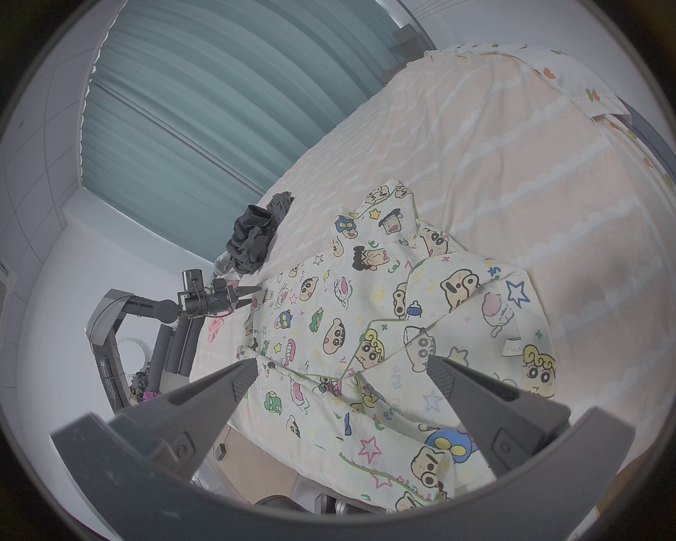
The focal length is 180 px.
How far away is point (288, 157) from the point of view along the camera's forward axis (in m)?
1.345

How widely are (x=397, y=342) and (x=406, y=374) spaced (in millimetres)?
39

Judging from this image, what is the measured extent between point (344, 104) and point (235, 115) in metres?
0.833

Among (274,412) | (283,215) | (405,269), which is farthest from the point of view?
(283,215)

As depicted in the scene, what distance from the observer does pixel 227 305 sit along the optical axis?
420 mm

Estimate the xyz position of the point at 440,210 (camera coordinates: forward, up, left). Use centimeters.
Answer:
(23.0, 8.5, -14.6)

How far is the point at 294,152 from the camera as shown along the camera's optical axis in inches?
51.75

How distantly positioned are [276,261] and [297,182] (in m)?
0.501

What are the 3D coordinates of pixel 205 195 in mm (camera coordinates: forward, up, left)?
(1532, 770, 1347)

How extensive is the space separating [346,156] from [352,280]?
0.505 meters

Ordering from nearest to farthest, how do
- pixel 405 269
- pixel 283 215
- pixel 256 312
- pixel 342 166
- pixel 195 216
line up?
pixel 405 269
pixel 256 312
pixel 342 166
pixel 283 215
pixel 195 216

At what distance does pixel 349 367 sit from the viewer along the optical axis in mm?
209

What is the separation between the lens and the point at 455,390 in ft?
0.207

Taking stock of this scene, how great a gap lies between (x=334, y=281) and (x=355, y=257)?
0.194 ft

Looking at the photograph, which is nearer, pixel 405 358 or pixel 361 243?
pixel 405 358

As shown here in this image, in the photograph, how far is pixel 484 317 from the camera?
140 millimetres

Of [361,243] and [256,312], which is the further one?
[256,312]

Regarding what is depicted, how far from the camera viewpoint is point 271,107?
3.294 feet

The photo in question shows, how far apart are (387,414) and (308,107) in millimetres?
1611

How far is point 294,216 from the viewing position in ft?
2.039

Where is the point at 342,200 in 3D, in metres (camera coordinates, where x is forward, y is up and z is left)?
(0.430, 0.170, -0.011)

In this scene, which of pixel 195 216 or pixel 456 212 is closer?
pixel 456 212

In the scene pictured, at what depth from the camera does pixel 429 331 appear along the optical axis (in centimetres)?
18.1
